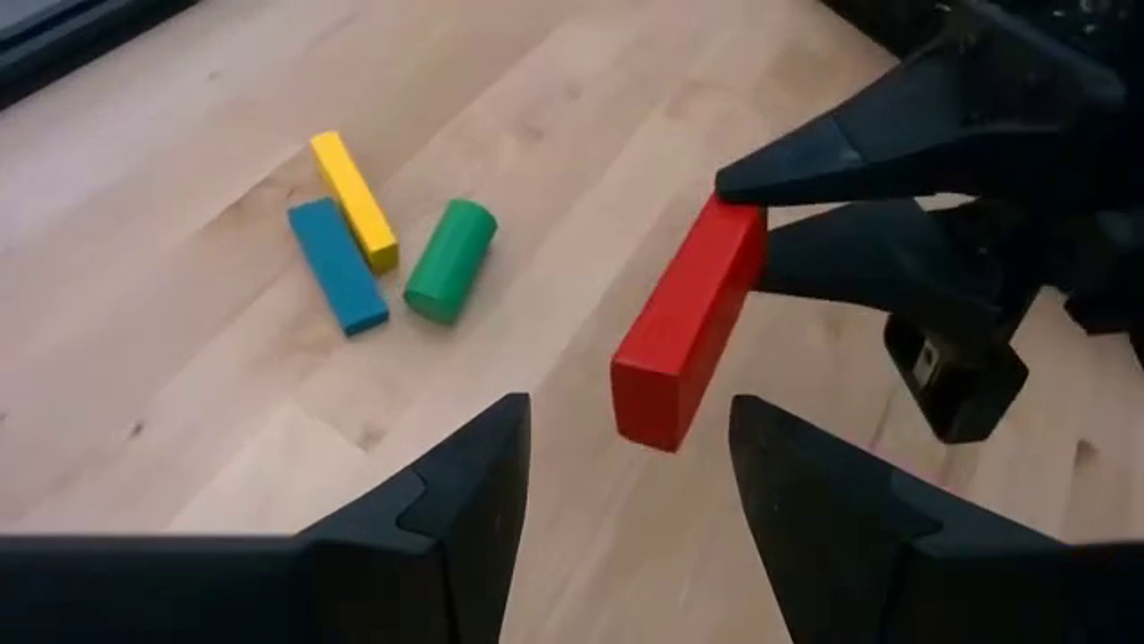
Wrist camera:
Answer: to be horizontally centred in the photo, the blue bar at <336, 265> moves right.
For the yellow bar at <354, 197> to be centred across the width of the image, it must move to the right.
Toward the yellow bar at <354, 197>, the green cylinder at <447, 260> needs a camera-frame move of 49 mm left, 33 mm up and 3 mm forward.
